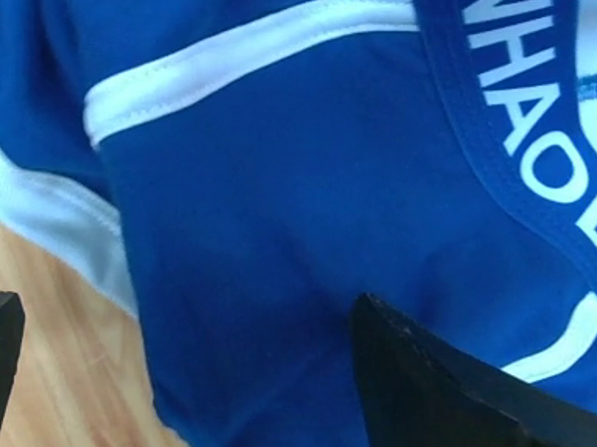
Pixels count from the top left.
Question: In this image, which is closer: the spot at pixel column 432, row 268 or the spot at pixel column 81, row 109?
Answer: The spot at pixel column 81, row 109

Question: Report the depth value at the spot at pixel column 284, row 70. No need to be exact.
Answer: 13 cm

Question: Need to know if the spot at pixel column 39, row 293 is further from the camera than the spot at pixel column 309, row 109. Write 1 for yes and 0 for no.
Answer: 1

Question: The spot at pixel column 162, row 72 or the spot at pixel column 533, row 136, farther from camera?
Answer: The spot at pixel column 533, row 136

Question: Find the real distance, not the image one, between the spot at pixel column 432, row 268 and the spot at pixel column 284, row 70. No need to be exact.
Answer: 6 cm

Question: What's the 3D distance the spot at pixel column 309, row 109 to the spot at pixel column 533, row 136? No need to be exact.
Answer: 5 cm

